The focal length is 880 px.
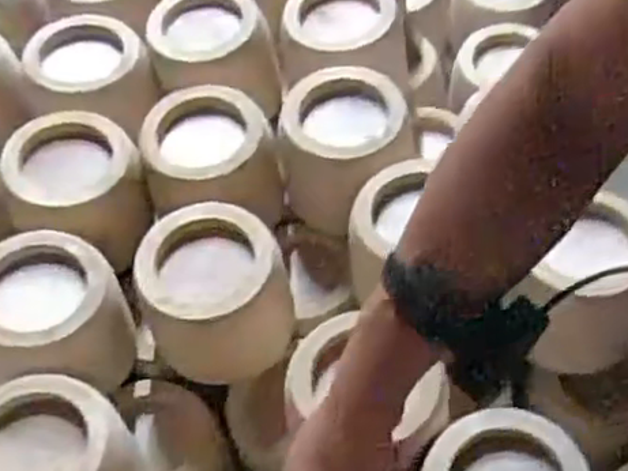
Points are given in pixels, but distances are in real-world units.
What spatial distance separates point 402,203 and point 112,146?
11.18 inches

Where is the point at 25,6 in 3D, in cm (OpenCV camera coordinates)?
(-32.6, -25.9, 101.9)

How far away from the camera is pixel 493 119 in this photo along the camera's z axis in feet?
1.645

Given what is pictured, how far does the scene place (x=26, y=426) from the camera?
0.702 metres

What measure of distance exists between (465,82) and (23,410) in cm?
63.4

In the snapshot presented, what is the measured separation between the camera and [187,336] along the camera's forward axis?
80.9 cm

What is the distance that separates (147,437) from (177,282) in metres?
0.167

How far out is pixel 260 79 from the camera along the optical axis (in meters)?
0.957

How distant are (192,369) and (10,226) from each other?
0.216 metres

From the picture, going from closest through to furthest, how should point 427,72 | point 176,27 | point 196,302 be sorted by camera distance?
point 196,302
point 176,27
point 427,72

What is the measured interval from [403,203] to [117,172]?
0.905 ft

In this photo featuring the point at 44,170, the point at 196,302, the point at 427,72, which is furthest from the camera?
the point at 427,72

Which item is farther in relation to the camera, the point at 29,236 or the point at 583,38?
the point at 29,236

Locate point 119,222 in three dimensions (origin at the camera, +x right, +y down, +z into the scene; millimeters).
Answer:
(-187, -12, 857)

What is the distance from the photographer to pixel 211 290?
2.488 ft

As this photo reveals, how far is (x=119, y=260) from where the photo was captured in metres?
0.871

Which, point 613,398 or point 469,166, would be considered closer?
point 469,166

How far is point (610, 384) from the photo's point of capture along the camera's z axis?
31.25 inches

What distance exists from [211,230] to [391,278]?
27.3cm

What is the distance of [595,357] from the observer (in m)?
0.792

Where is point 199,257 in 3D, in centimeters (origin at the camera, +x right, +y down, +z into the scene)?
(-10.0, 2.0, 77.5)

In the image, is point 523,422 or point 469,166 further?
point 523,422

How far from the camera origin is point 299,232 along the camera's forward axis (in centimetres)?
92.4
